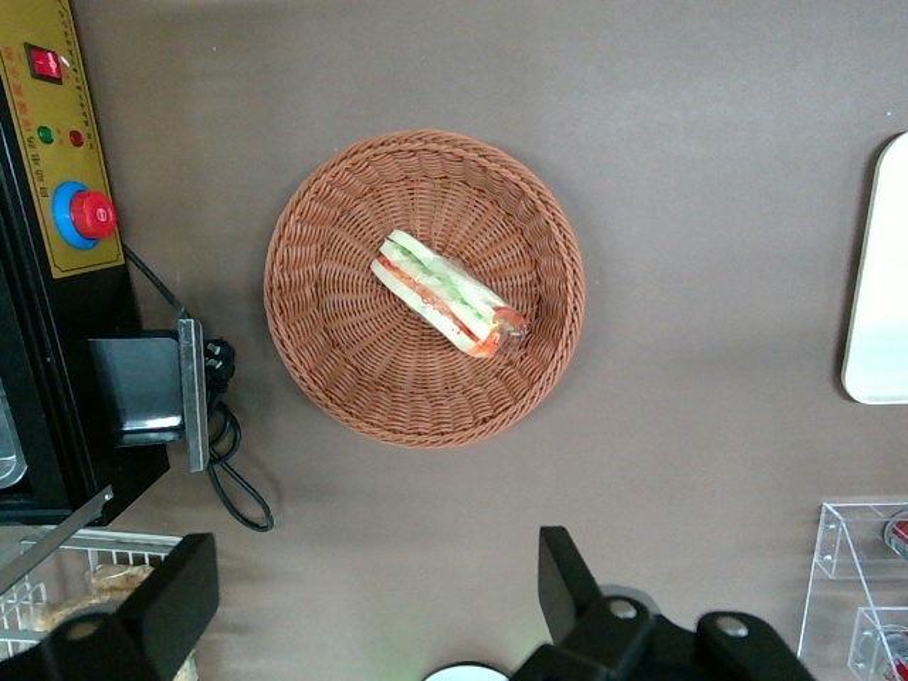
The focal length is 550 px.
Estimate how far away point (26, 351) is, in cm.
43.9
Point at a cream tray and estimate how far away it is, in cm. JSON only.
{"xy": [883, 270], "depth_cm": 52.8}
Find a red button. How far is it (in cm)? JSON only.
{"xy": [80, 213], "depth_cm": 46.3}
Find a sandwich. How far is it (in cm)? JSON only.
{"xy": [447, 294], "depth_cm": 45.3}
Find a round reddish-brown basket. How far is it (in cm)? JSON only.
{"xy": [327, 355], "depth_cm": 55.0}
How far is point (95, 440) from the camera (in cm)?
49.6
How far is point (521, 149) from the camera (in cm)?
51.3
